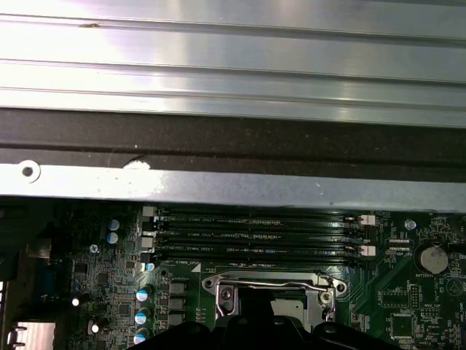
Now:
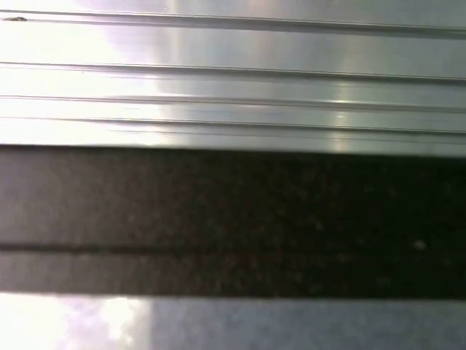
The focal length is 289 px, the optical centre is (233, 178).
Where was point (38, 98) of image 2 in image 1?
[115, 93]
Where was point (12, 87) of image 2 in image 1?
[92, 84]
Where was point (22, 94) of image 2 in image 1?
[101, 90]
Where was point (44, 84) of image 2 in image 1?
[119, 82]
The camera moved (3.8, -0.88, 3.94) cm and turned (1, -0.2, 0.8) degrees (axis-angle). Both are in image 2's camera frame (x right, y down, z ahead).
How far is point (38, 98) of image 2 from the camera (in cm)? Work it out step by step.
Match in image 1: (115, 93)
Lens distortion: small
Corrected for the turn = (115, 93) rotated by (-1, 0.2, -0.8) degrees = (116, 100)
Shift in x = 116 - 38 = 78 px
Pixels from centre = 116 - 233 = -117 px
Depth = (focal length * move right - pixels from centre * move ahead) / shift = (289 * 3.8 - (-117) * 3.94) / 78 = (1098.2 - (-460.98)) / 78 = 1559.18 / 78 = 20.0 cm
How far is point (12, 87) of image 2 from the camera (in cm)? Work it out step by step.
Match in image 1: (92, 84)
Lens distortion: small
Corrected for the turn = (92, 84) rotated by (-1, 0.2, -0.8) degrees = (93, 92)
Shift in x = 93 - 12 = 81 px
Pixels from centre = 93 - 233 = -140 px
Depth = (focal length * move right - pixels from centre * move ahead) / shift = (289 * 3.8 - (-140) * 3.94) / 81 = (1098.2 - (-551.6)) / 81 = 1649.8 / 81 = 20.4 cm
